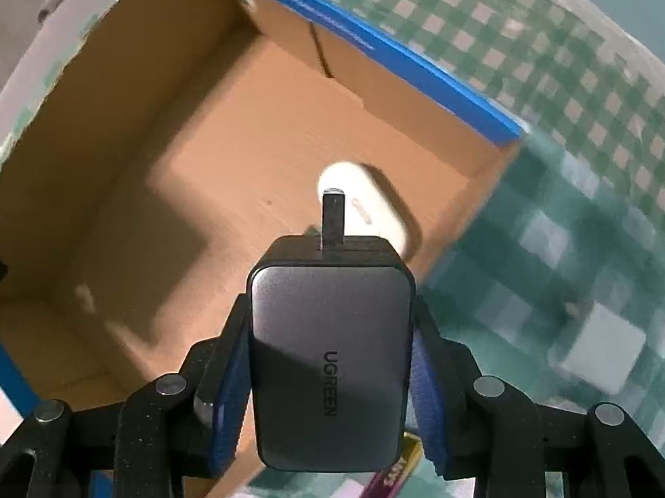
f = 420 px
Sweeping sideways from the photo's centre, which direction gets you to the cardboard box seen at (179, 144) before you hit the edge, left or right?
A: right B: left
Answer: B
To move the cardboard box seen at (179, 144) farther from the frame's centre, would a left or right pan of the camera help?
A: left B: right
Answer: B
